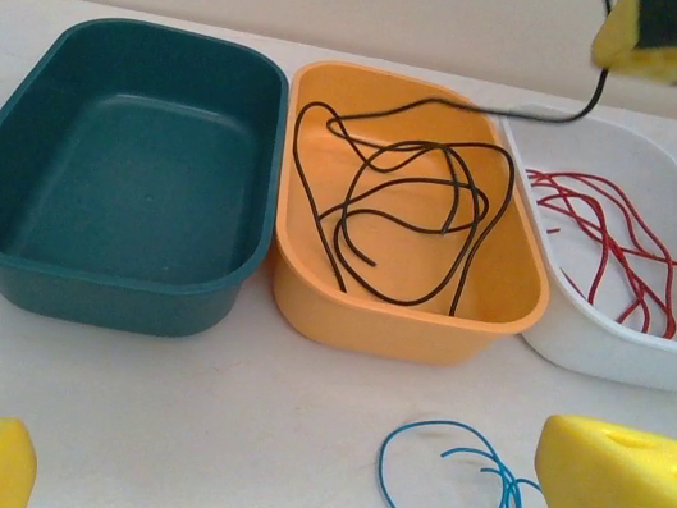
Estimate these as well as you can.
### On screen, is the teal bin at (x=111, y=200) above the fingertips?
yes

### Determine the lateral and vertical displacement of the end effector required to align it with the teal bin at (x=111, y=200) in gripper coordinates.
left 0.116 metres, down 0.043 metres

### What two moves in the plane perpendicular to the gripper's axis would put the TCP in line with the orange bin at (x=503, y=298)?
right 0.144 metres, down 0.093 metres

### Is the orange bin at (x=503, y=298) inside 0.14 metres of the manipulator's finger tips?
no

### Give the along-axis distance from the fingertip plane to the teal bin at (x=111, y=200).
0.258 metres

